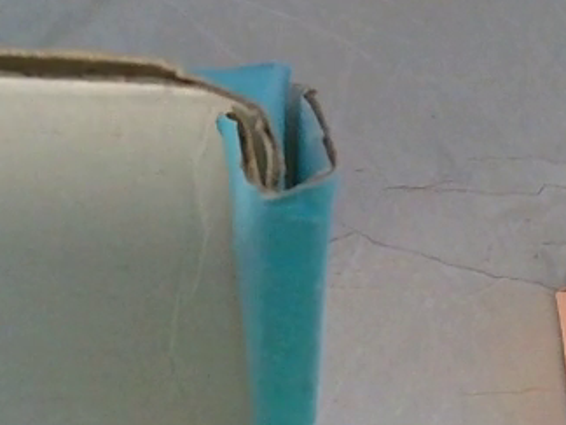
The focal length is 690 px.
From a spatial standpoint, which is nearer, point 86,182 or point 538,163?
point 86,182

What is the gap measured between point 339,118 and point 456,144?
3.6 cm

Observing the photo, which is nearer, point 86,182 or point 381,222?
point 86,182

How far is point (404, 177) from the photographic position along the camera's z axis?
19.8 cm

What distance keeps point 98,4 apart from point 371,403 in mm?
130

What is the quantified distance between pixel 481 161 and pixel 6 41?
0.136 meters

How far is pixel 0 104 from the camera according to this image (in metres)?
0.166

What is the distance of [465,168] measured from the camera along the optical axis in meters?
0.203

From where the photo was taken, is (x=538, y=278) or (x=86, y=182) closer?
(x=86, y=182)

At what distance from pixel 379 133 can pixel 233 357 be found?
0.250 feet

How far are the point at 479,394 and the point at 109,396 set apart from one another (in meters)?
0.102

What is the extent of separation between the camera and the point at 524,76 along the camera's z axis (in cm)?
21.3

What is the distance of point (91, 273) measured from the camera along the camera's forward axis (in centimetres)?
16.6

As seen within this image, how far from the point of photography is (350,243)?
191 mm

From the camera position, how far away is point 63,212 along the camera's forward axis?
0.165 m

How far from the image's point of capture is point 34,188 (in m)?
0.165

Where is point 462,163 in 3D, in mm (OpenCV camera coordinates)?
(52, -14, 203)

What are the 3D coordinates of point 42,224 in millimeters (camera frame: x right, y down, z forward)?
(-58, 3, 164)

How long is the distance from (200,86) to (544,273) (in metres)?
0.113

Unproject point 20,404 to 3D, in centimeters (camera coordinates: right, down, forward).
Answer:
(-6.3, 4.6, 16.0)

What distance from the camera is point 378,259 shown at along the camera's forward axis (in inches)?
7.56
